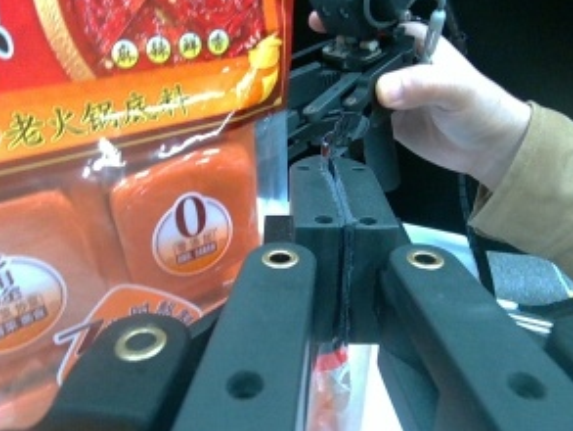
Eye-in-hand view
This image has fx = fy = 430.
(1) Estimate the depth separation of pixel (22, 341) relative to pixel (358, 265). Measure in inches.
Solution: It's 2.5 inches farther away.
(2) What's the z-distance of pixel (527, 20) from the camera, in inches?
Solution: Somewhere near 28.5 inches.
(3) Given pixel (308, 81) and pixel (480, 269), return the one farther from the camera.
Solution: It would be pixel (480, 269).
